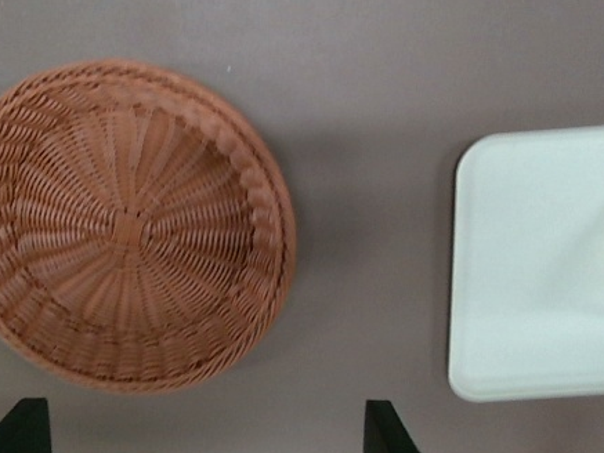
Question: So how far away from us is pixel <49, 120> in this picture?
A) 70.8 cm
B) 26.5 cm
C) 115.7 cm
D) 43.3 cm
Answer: D

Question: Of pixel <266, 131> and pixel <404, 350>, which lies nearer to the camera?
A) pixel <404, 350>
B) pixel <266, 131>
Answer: B

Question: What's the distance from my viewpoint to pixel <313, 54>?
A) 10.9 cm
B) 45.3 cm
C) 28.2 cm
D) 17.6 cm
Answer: B

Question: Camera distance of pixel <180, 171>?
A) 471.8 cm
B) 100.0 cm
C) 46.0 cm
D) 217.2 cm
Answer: C

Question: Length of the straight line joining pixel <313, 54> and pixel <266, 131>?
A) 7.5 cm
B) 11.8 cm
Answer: A

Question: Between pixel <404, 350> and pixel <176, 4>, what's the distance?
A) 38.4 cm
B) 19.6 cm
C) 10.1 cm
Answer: A

